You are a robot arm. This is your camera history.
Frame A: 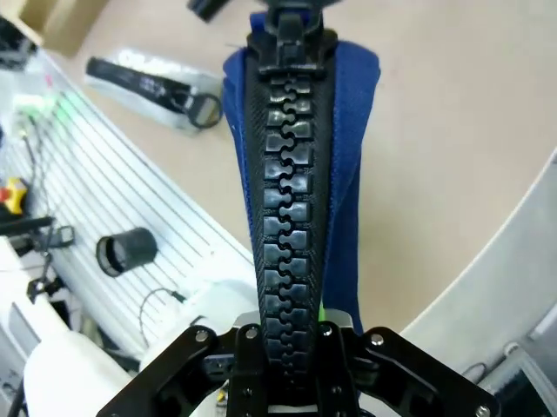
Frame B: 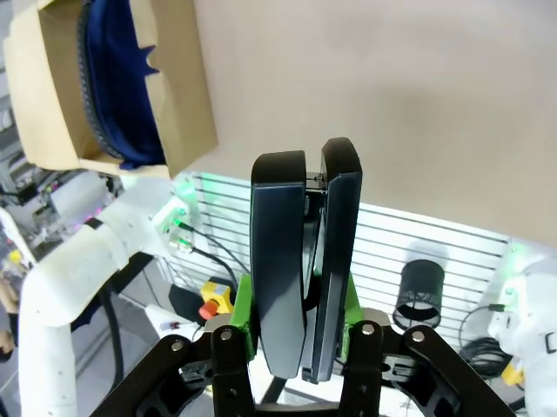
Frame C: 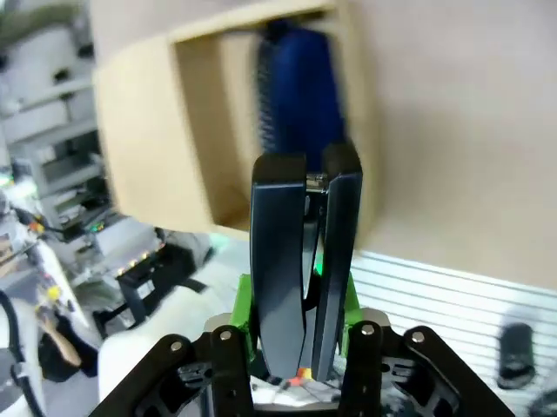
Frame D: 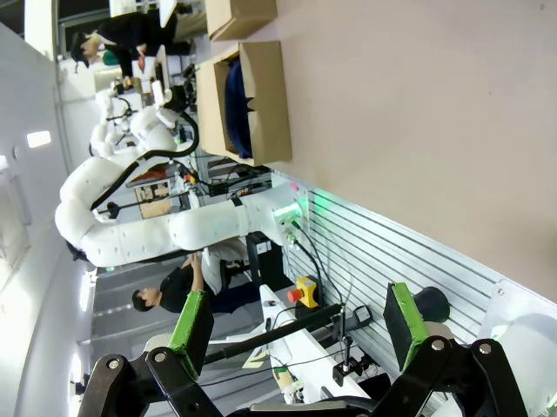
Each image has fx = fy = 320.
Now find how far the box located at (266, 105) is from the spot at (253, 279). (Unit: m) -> 2.168
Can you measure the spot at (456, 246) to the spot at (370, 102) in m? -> 0.215
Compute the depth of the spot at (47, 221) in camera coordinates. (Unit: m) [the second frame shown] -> 1.849
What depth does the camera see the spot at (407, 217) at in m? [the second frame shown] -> 0.474
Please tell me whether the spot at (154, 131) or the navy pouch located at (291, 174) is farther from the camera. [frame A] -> spot at (154, 131)
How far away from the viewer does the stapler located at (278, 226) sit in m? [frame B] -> 0.105
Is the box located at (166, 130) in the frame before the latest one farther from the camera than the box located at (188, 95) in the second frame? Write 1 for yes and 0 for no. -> 1
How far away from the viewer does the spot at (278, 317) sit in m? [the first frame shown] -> 0.095
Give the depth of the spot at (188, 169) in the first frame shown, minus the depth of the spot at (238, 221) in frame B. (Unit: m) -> -0.229
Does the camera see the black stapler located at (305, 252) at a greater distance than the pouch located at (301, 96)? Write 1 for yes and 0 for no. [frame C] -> 0
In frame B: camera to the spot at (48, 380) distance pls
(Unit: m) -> 0.368
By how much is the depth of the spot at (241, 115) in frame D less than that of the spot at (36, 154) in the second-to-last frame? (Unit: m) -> 0.809
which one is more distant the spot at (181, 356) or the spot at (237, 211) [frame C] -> spot at (237, 211)
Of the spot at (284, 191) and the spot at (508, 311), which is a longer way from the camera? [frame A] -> spot at (508, 311)
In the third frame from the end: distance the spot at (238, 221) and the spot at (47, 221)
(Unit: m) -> 1.985
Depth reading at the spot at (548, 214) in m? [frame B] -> 0.235
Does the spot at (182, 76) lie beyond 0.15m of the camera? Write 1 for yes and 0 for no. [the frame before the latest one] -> 1
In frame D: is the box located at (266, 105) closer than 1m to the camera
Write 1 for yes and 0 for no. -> 1
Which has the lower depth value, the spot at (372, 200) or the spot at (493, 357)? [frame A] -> spot at (372, 200)
